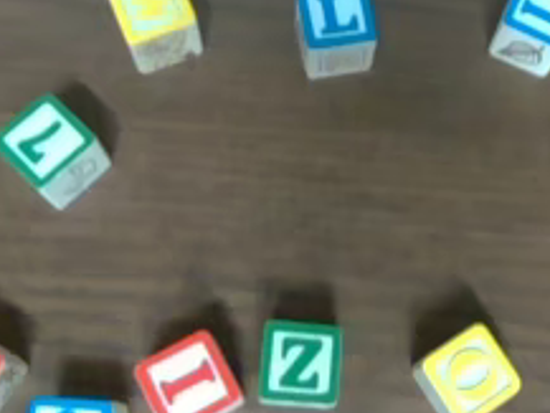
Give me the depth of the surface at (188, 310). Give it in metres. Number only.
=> 0.347
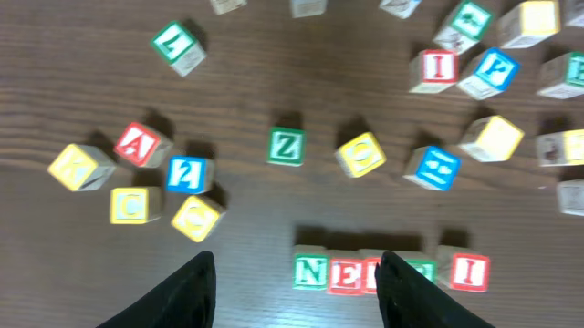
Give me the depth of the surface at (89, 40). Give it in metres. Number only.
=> 0.283
